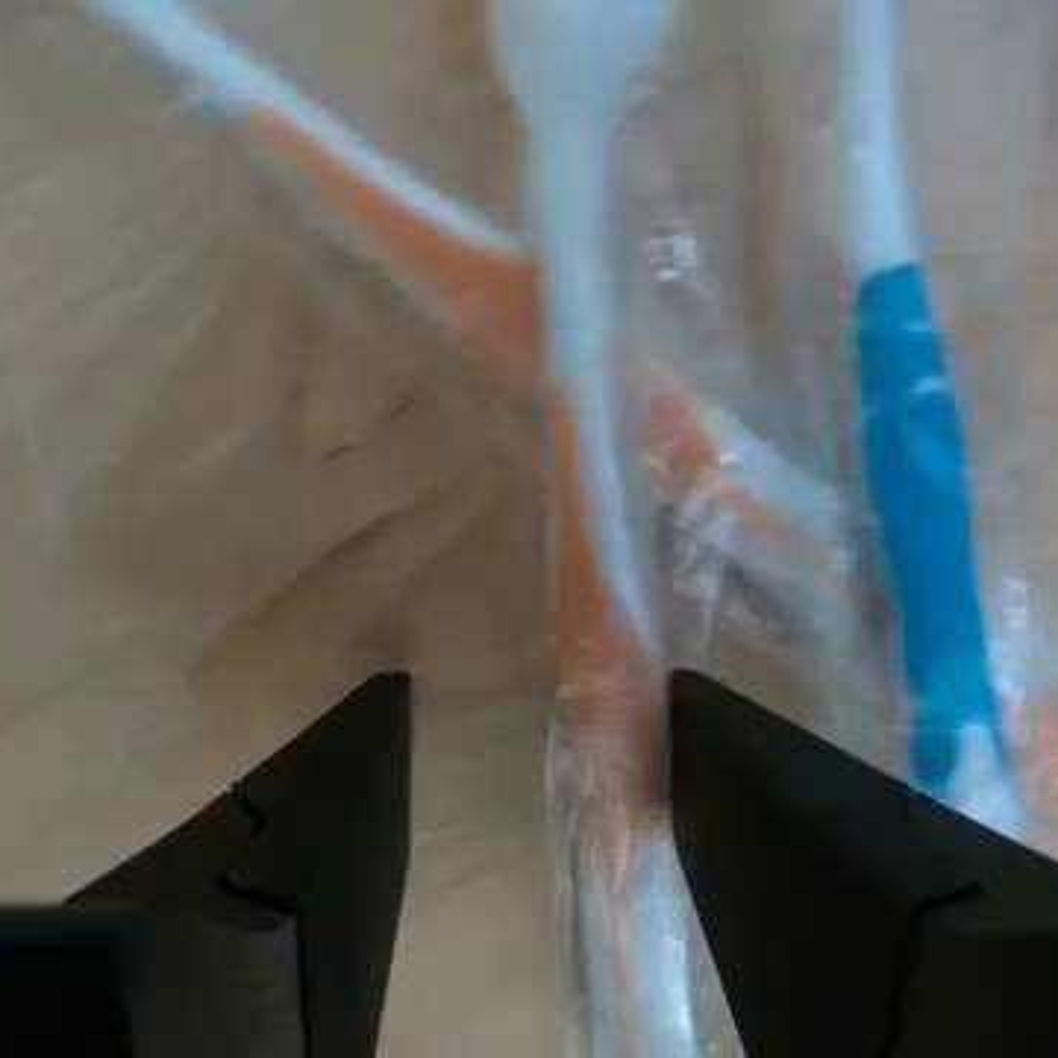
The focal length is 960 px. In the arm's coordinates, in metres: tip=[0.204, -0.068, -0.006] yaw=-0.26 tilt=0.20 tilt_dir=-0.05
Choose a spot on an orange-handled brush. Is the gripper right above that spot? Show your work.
Orange-handled brush: pixel (601, 630)
Going straight down, the gripper lands at: (509, 665)
Gap right in the image ~ 0.010 m
Gap up in the image ~ 0.006 m
Image right, in the arm's axes = (cos(yaw), sin(yaw)) = (cos(-0.26), sin(-0.26)) = (0.966, -0.257)
Image up, in the arm's axes = (-sin(yaw), cos(yaw)) = (0.257, 0.966)
Move = gap right * image right + gap up * image up = 0.010 * (0.966, -0.257) + 0.006 * (0.257, 0.966) = (0.011, 0.003) m
Goal = tip + move = (0.204, -0.068) + (0.011, 0.003) = (0.215, -0.065) m
Length of the move = sqrt(0.011**2 + 0.003**2) = 0.011 m
Lined up (within 0.02 m)? 0.011 < 0.02, so yes
